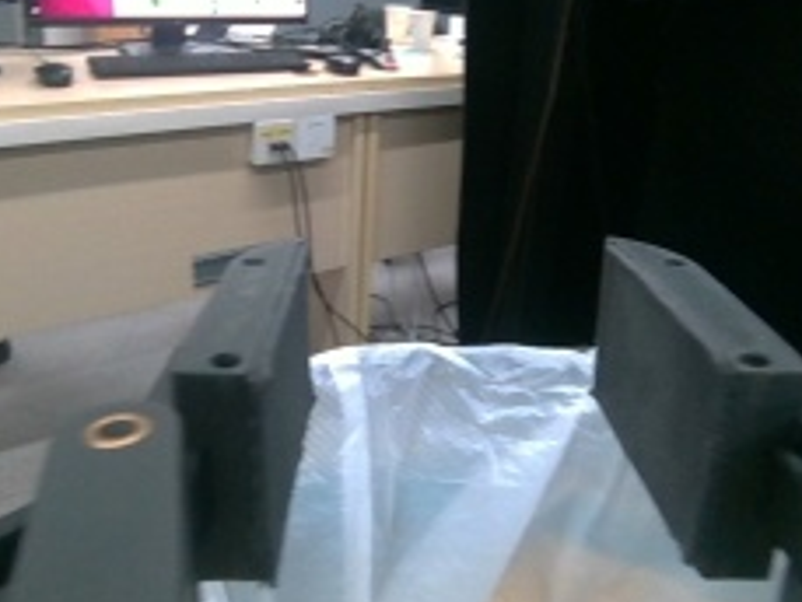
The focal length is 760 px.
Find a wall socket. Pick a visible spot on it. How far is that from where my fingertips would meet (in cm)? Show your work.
Where the fingertips would meet: at (444, 309), depth ≈ 11.4 cm
Wall socket: at (309, 131), depth ≈ 150.0 cm
Ahead = object depth − fingertip depth = 150.0 − 11.4 = 138.6 cm
Right of the fingertips ≈ -14.7 cm
Down from the fingertips ≈ -26.1 cm
Straight-line distance = √(ahead² + right² + down²) = √(138.6² + (-14.7)² + (-26.1)²) = 141.8 cm
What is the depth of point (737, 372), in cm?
7.4
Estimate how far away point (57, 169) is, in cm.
130.2
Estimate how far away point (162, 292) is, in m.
1.498
